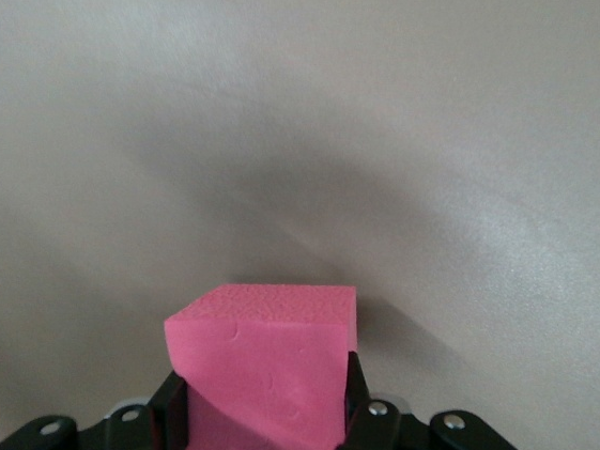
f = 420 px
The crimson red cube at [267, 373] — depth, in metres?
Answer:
0.13 metres
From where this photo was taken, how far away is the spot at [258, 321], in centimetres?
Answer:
13 centimetres
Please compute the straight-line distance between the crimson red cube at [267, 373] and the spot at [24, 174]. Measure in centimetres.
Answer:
21 centimetres
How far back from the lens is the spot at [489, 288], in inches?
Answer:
7 inches
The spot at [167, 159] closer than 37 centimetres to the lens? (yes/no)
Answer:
Yes
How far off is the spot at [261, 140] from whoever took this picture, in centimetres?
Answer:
21 centimetres
